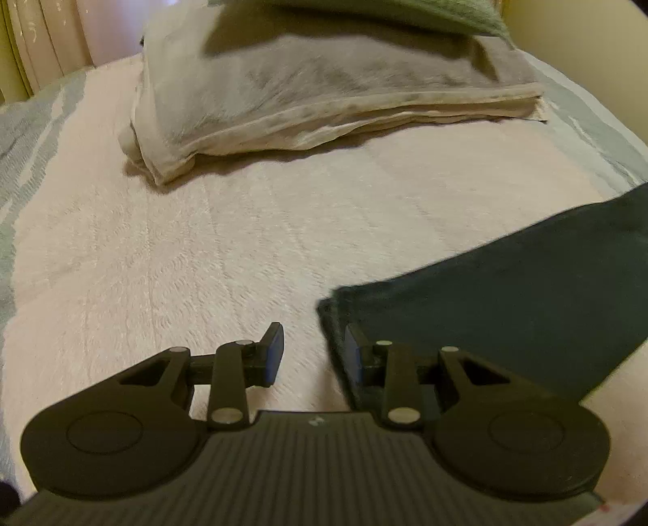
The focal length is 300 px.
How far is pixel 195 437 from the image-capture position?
5.5 centimetres

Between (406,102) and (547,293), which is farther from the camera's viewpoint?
(406,102)

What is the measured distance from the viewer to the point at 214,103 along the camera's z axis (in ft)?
0.864

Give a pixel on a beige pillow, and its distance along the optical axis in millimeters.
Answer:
(316, 81), 285 millimeters

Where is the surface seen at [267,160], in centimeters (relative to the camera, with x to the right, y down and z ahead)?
(-6.6, -12.9, 33.2)

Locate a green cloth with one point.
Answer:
(405, 12)

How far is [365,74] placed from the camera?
0.297 metres

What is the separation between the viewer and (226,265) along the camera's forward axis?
257 millimetres

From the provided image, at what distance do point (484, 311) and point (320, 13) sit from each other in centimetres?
37.5

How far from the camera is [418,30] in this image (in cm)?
30.3

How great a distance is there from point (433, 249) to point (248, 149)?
222 millimetres

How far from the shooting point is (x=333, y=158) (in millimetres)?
337

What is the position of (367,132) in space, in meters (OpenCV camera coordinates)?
(0.057, -0.182, 0.366)

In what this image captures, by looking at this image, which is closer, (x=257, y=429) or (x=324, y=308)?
(x=257, y=429)

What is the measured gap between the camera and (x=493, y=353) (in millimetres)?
209

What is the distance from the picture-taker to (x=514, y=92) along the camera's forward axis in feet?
1.223

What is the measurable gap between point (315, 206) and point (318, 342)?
140mm

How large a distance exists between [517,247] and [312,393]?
0.244 meters

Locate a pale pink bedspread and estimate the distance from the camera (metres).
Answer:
(182, 242), 0.268 metres

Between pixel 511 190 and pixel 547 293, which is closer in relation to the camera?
pixel 547 293
